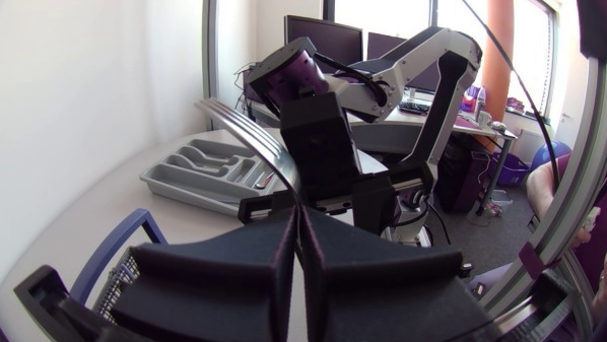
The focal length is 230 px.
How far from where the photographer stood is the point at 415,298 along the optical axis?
3.8 cm

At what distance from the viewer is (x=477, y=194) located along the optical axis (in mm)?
1465

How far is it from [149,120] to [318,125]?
3.185 feet

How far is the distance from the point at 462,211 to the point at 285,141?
6.498 feet

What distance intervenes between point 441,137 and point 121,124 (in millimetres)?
984

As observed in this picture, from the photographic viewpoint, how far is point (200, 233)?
1.487 ft

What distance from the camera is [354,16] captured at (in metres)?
1.907

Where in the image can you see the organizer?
[200, 169]

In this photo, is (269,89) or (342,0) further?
(342,0)

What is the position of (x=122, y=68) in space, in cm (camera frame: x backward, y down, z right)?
(-59.4, -36.4, -67.5)

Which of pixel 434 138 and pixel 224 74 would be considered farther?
pixel 224 74

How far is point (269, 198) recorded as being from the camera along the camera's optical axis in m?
0.189

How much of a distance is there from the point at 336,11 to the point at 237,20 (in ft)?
3.452

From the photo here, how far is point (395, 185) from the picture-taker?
177 mm

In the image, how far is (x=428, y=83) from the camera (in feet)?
5.313

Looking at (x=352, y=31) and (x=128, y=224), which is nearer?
(x=128, y=224)

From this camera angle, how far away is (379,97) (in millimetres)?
238

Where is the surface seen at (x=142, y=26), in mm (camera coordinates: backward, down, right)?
(-622, -567, -653)
